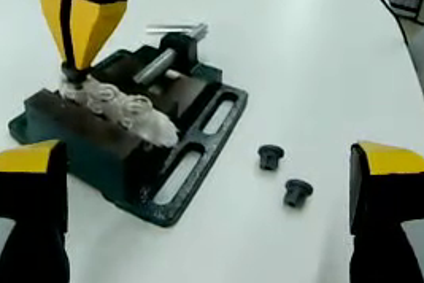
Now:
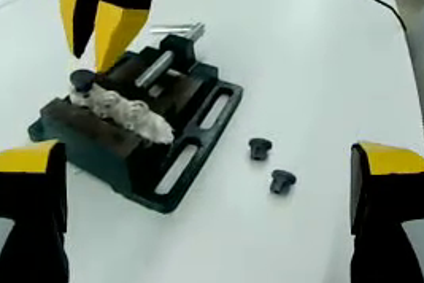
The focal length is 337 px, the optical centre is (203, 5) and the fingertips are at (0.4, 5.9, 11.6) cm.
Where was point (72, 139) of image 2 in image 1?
[59, 134]
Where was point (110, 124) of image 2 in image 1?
[105, 121]
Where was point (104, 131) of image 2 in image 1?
[97, 128]
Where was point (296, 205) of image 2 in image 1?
[311, 216]
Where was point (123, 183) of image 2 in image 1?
[116, 188]
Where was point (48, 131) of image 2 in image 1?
[32, 124]
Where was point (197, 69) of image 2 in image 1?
[200, 70]
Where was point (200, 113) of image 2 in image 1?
[203, 118]
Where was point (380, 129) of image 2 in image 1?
[382, 132]
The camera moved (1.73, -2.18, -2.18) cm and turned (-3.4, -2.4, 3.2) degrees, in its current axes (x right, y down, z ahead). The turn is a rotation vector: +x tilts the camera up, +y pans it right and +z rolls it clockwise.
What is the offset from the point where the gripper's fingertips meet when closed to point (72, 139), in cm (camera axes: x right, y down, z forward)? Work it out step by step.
Match in image 1: (59, 134)
Lens distortion: too large to triangulate
Depth by eye ≈ 21.3 cm
Right of the camera ≈ -9.3 cm
Down from the camera ≈ 9.5 cm
Offset = (right, down, depth) − fingertips = (-9.3, 9.5, 21.3) − (0.4, 5.9, 11.6) = (-9.7, 3.6, 9.7) cm
Between the fingers? no
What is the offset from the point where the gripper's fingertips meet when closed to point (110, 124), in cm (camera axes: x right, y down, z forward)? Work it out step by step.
Match in image 1: (105, 121)
Lens distortion: too large to triangulate
Depth by eye ≈ 21.6 cm
Right of the camera ≈ -6.4 cm
Down from the camera ≈ 8.3 cm
Offset = (right, down, depth) − fingertips = (-6.4, 8.3, 21.6) − (0.4, 5.9, 11.6) = (-6.8, 2.4, 10.0) cm
Between the fingers? no
